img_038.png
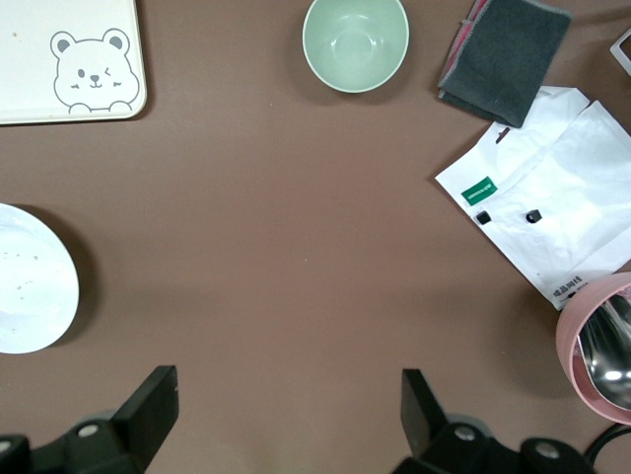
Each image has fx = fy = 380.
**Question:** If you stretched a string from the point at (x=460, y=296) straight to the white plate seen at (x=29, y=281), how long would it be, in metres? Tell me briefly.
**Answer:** My estimate is 0.633 m.

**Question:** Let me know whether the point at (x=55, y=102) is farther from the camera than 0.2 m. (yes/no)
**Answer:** Yes.

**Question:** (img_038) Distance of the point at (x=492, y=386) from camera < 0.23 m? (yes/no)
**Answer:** No.

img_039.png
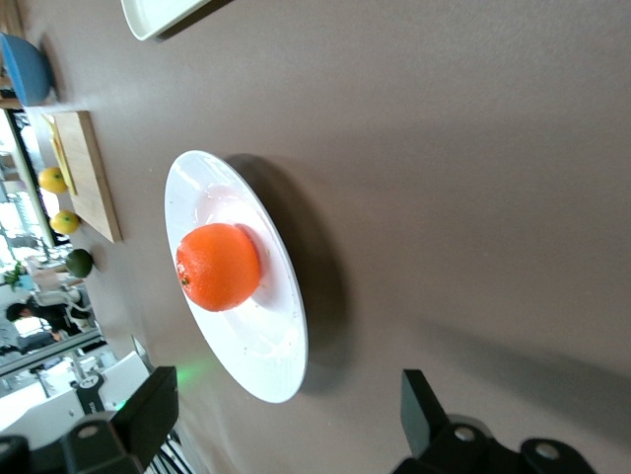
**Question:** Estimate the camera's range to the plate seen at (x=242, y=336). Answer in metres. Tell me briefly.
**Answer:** Depth: 0.381 m.

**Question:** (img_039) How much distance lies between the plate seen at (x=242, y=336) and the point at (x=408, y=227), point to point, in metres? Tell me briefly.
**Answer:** Looks like 0.239 m.

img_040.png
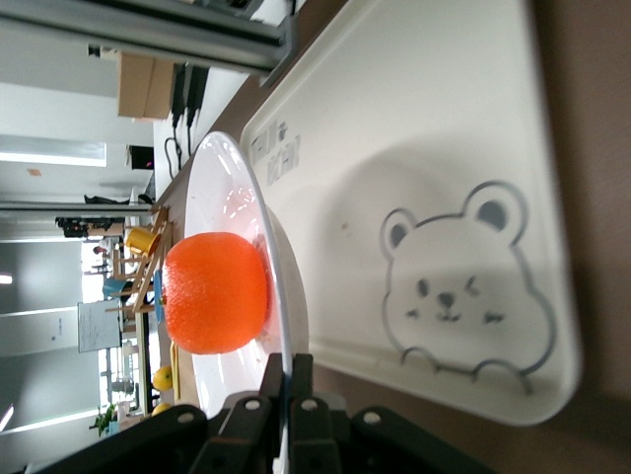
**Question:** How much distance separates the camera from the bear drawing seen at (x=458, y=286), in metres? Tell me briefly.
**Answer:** 0.205 m.

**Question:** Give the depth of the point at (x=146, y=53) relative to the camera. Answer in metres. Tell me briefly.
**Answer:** About 0.347 m.

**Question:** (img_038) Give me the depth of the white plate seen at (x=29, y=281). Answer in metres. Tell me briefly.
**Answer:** The depth is 0.561 m.

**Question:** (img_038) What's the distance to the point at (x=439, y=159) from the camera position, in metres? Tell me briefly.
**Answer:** Roughly 0.506 m.

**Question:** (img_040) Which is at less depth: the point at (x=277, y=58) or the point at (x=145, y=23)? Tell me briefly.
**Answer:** Closer: the point at (x=145, y=23)

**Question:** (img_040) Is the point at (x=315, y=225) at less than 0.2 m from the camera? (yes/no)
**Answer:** No.

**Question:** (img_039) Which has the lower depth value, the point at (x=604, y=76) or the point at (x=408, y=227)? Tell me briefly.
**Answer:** It's the point at (x=604, y=76).

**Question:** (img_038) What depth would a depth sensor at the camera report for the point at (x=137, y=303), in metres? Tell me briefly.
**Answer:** Estimated at 0.571 m.

